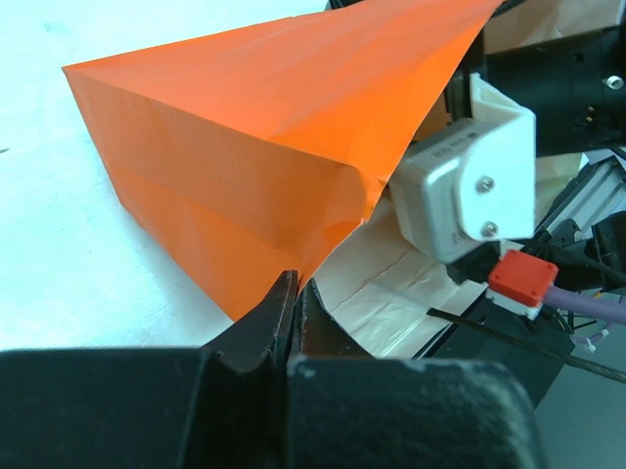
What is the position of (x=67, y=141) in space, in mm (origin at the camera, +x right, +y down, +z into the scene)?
(-204, -82, 320)

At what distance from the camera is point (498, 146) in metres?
0.128

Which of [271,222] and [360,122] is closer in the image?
[360,122]

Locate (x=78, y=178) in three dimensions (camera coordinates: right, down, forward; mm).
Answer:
(-192, -50, 315)

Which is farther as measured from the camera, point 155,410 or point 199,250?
point 199,250

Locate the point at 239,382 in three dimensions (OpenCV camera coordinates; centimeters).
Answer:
(-0.8, 1.6, 4.2)

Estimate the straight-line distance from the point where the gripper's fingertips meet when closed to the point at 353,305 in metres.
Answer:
0.244

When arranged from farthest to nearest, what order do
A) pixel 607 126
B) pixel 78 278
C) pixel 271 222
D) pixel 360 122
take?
pixel 78 278 > pixel 607 126 > pixel 271 222 > pixel 360 122

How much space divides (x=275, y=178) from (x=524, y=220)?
0.095 metres

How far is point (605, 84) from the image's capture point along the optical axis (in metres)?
0.161

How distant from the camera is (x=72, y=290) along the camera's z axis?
11.44 inches

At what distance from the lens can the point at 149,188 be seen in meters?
0.217

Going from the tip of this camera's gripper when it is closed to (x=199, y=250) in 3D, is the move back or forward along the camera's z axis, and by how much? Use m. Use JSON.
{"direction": "forward", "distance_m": 0.054}

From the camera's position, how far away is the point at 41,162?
12.08 inches

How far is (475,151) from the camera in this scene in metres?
0.125

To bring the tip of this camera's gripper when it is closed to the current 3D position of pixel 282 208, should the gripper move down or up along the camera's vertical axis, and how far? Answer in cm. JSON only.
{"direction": "up", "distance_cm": 2.8}

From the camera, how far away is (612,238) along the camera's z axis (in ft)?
1.369

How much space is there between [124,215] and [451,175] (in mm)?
280

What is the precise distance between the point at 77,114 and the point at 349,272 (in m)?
0.283

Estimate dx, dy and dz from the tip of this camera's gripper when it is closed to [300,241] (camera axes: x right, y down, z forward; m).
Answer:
(0.001, -0.016, -0.011)

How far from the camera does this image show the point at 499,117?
0.136m

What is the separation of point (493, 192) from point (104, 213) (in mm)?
296

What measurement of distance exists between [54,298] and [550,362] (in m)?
0.532

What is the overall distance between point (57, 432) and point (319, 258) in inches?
4.09

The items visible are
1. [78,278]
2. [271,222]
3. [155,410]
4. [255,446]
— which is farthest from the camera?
[78,278]

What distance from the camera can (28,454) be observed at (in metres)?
0.028

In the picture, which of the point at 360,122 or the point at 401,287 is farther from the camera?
the point at 401,287
